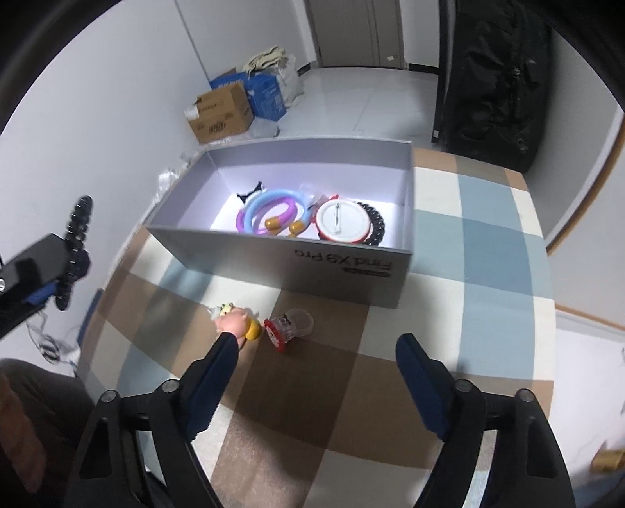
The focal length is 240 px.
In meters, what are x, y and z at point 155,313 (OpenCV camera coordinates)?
(-0.150, 0.039, 0.181)

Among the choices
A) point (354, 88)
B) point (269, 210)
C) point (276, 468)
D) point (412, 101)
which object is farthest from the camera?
point (354, 88)

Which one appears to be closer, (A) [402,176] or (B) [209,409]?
(B) [209,409]

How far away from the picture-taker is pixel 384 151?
15.3 centimetres

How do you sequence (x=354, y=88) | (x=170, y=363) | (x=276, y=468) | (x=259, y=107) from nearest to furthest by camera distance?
(x=276, y=468)
(x=170, y=363)
(x=259, y=107)
(x=354, y=88)

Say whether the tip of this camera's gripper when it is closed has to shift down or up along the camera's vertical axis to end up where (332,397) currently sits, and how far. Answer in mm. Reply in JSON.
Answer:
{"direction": "down", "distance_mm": 39}

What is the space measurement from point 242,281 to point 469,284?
0.170m

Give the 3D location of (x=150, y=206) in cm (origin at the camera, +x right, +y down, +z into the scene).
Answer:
(-77.4, -29.6, 87.4)

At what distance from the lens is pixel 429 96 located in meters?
1.181

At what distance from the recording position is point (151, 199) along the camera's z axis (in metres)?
0.874

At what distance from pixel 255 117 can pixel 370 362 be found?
4.180ft

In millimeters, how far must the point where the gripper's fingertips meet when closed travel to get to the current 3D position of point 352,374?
32

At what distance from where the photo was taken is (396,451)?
10.5cm

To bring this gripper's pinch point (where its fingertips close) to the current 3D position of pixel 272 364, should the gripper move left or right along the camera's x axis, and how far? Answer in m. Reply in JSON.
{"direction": "left", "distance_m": 0.031}

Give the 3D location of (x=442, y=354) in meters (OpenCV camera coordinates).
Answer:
(0.076, 0.051, 0.129)

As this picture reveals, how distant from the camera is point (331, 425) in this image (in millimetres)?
120

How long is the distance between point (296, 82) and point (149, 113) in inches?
37.56

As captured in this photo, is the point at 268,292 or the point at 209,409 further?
the point at 268,292

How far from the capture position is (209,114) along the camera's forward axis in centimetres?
82.6

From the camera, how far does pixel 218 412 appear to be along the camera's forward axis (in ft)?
0.433

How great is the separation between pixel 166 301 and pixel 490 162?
0.503 m

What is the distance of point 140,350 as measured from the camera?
0.164 meters

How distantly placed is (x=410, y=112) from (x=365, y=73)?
3.100 ft

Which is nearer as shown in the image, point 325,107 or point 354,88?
point 325,107

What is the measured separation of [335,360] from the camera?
0.141 m

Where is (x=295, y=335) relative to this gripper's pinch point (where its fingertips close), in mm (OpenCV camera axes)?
(-17, 5, 23)

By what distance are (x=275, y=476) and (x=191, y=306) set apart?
14.4 centimetres
